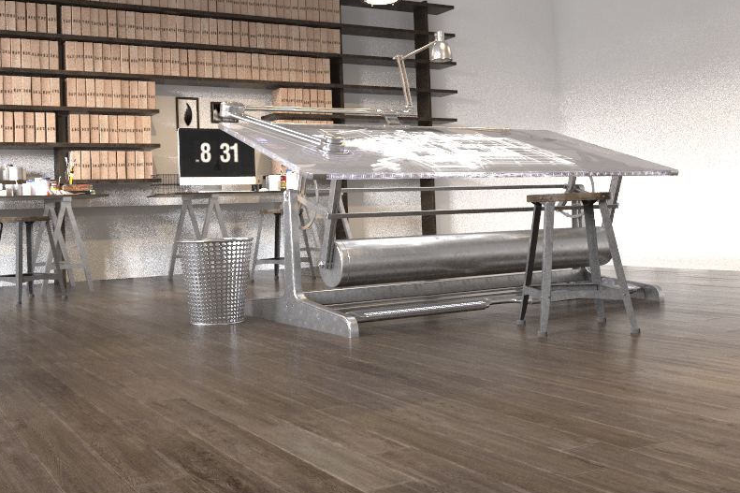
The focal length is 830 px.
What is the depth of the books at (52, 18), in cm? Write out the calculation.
Edge pixels: (51, 4), (52, 33)
Real size ~ 22.3 cm
Size in pixels = sqrt((52 - 51)**2 + (33 - 4)**2) = 29 px
Depth = focal length * real size / size in pixels = 830 * 22.3 / 29 = 638.2 cm
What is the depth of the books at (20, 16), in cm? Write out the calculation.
Edge pixels: (20, 1), (20, 31)
Real size ~ 22.1 cm
Size in pixels = 31 - 1 = 30 px
Depth = focal length * real size / size in pixels = 830 * 22.1 / 30 = 611.4 cm
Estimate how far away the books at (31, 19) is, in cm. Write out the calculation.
Edge pixels: (30, 2), (31, 32)
Real size ~ 22.2 cm
Size in pixels = sqrt((31 - 30)**2 + (32 - 2)**2) = 30 px
Depth = focal length * real size / size in pixels = 830 * 22.2 / 30 = 614.2 cm
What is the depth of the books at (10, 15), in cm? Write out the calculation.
Edge pixels: (10, 0), (10, 30)
Real size ~ 22.2 cm
Size in pixels = 30 - 0 = 30 px
Depth = focal length * real size / size in pixels = 830 * 22.2 / 30 = 614.2 cm
